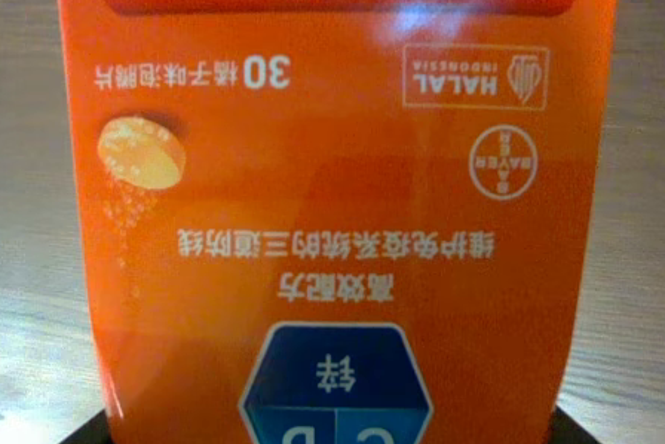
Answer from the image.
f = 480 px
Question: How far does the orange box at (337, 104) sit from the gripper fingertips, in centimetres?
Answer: 6.2

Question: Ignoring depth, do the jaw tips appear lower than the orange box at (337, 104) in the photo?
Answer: yes

